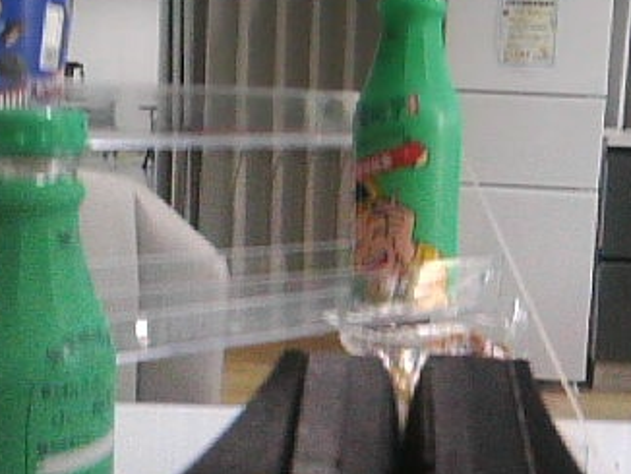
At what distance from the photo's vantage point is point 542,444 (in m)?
0.09

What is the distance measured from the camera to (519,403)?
100mm

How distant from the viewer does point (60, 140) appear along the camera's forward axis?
1.207 ft

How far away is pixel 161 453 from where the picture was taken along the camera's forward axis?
84.9 centimetres

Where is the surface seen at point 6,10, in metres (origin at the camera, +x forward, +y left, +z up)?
(0.485, 0.151, 0.112)

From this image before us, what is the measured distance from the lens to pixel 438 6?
0.54 meters

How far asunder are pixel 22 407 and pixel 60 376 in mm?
17

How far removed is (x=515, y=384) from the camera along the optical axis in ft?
0.34

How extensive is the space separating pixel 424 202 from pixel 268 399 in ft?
1.48

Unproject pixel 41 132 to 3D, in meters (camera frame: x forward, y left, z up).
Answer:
(0.364, 0.101, 0.039)

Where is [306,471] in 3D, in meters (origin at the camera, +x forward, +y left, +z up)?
(0.089, 0.001, -0.022)

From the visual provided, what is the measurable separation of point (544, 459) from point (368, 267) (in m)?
0.46

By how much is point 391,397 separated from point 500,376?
0.01 metres

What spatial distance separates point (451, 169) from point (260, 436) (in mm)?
467

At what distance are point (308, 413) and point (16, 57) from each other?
436mm

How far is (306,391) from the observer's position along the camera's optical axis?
0.10m

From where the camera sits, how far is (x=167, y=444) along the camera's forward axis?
2.869 feet

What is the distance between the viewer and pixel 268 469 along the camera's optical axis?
0.09m
